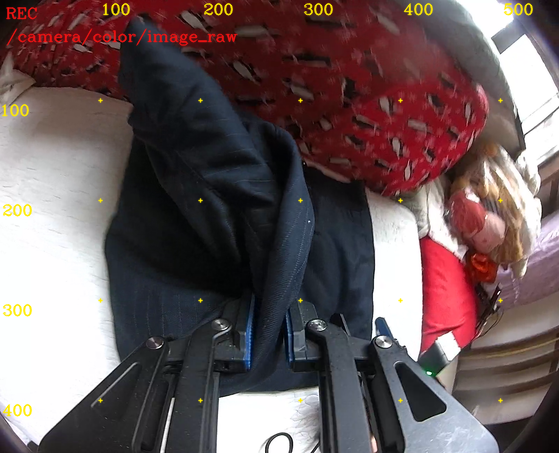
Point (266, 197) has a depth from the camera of 11 cm.
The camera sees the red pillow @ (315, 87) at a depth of 25 cm.
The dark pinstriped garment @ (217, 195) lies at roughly 12 cm from the camera.
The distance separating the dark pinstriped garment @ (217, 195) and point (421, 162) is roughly 40 cm.
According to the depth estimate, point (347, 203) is 28 cm from the camera.
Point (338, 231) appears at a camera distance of 25 cm.
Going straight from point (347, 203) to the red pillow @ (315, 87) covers 17 cm.
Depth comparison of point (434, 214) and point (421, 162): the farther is point (434, 214).
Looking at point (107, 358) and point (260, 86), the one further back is point (260, 86).
